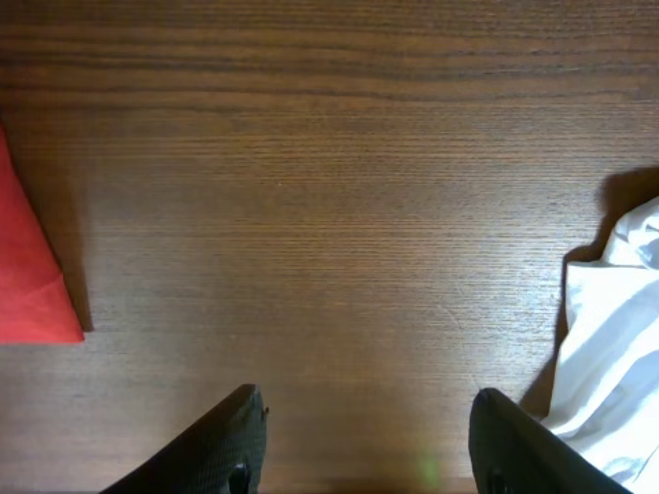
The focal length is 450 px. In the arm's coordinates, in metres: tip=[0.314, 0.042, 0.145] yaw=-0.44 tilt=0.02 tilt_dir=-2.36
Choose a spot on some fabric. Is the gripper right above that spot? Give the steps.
Fabric: pixel (0, 297)
Going straight down, the gripper lands at: (370, 183)
Offset right in the picture ~ -0.217 m
Offset up in the picture ~ -0.068 m
Picture right, in the arm's axes = (cos(yaw), sin(yaw)) = (cos(-0.44), sin(-0.44)) = (0.905, -0.426)
Picture up, in the arm's axes = (-sin(yaw), cos(yaw)) = (0.426, 0.905)
Move = offset right * picture right + offset up * picture up = -0.217 * (0.905, -0.426) + (-0.068) * (0.426, 0.905) = (-0.225, 0.031) m
New position = tip + move = (0.314, 0.042) + (-0.225, 0.031) = (0.089, 0.073) m
Distance to move = sqrt((-0.225)**2 + 0.031**2) = 0.227 m
Lined up (within 0.02 m)? 0.227 >= 0.02, so no
